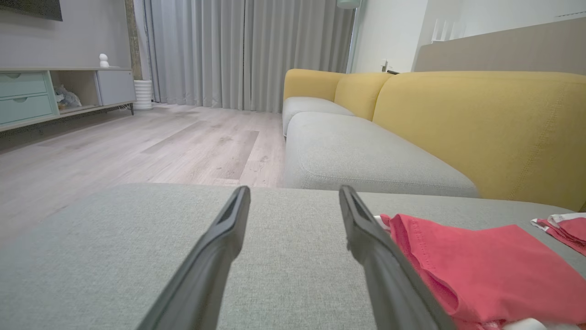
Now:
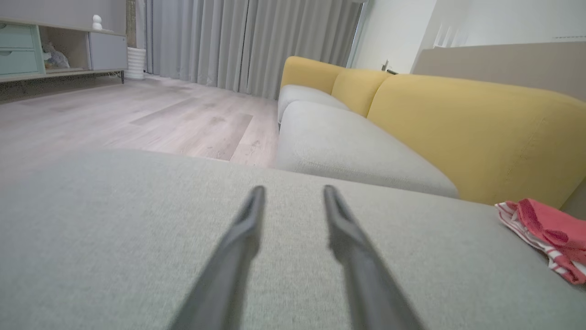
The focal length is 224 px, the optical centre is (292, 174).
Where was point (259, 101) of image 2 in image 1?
[264, 117]
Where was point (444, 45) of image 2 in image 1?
[442, 38]
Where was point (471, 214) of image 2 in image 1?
[494, 215]
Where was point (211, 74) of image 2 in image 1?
[216, 96]
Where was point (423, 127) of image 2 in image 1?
[431, 124]
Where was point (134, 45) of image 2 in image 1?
[140, 77]
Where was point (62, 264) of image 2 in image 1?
[66, 318]
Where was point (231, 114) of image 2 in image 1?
[237, 133]
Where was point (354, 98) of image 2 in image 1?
[357, 103]
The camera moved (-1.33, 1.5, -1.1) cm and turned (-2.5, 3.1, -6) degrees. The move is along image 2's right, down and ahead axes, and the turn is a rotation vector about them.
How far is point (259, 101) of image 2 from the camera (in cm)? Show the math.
In image 1: (264, 117)
Lens distortion: small
Without the rotation = (264, 117) rotated by (2.5, -3.1, 6) degrees = (258, 103)
Parallax in y = 103 − 101 = 2 px, too small to triangulate
Depth by eye ≈ 308.2 cm
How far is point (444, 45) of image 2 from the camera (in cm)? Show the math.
In image 1: (442, 38)
Lens distortion: small
Without the rotation = (442, 38) rotated by (2.5, -3.1, 6) degrees = (442, 45)
Parallax in x = 442 − 444 = -2 px, too small to triangulate
Depth by eye ≈ 157.6 cm
